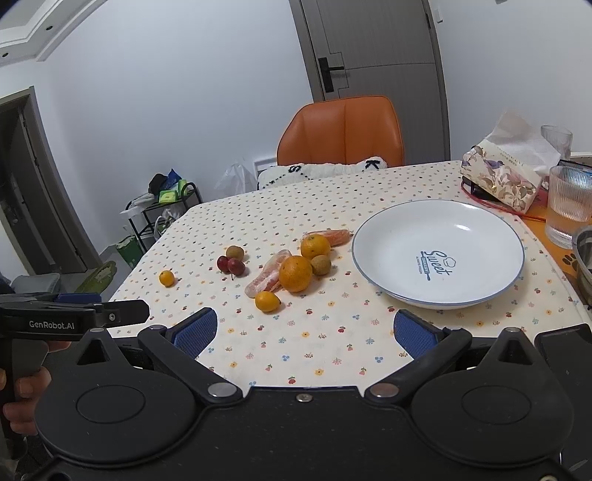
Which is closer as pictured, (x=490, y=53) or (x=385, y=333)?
(x=385, y=333)

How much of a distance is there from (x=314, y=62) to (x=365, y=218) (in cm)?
150.7

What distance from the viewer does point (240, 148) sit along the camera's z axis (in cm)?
183.4

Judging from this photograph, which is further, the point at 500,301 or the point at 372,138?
the point at 372,138

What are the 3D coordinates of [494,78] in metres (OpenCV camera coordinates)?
(0.868, -0.758, 0.866)

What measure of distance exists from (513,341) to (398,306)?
21.3cm

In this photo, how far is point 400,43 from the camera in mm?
1335

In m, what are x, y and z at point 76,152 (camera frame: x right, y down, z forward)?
(-2.175, -0.876, 1.844)

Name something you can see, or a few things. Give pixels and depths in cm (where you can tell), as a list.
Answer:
- shallow white plate (389, 236): 35.8 cm
- ribbed glass (568, 205)
- floral tissue pack (503, 179): 34.9 cm
- small brown round fruit (320, 265): 33.8 cm

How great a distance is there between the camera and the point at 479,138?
1203 millimetres

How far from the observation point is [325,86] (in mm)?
1559

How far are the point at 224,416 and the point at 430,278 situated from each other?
0.29m

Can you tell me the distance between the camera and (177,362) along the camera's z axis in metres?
0.07

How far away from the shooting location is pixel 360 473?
1.33 inches

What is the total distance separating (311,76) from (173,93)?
0.99 m

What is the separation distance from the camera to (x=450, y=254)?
12.34 inches

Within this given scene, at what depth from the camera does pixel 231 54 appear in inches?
57.43
